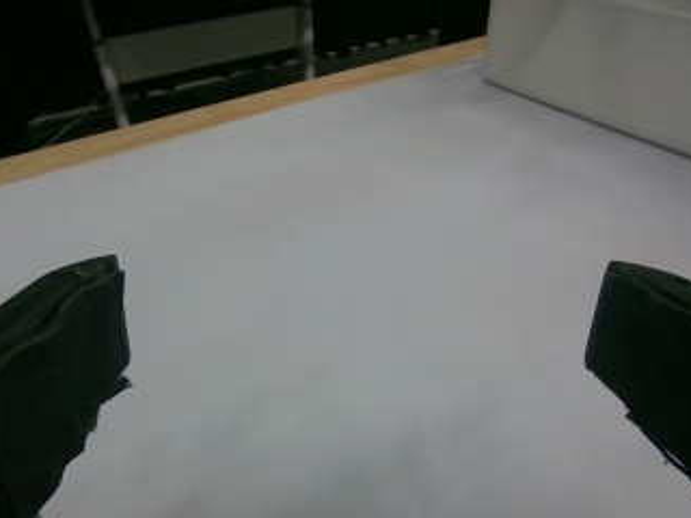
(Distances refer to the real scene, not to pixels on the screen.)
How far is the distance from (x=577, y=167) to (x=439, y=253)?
15.8cm

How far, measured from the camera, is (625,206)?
330 millimetres

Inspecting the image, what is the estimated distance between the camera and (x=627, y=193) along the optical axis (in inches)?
13.49

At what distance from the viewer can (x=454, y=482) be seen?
0.184 meters

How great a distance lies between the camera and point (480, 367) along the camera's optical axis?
0.741 ft

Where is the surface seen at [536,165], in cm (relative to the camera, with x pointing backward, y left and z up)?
(-37.2, -14.6, 7.2)

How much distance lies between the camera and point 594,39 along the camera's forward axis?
39.2 centimetres

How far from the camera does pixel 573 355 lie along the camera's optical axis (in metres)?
0.232

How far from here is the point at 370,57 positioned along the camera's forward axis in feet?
8.115

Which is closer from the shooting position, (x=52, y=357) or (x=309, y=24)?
(x=52, y=357)

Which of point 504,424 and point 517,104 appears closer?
point 504,424

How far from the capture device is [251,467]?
0.612ft

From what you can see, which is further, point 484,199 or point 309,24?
point 309,24

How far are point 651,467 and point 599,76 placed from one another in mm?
327

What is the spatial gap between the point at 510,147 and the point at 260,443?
31.0 centimetres

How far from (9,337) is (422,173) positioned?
1.075ft

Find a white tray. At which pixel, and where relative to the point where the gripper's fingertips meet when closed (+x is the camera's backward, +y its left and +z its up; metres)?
(644, 74), offset (-0.261, -0.227, 0.149)

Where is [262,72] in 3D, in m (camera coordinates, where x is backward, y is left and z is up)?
(-2.170, 0.391, 0.873)
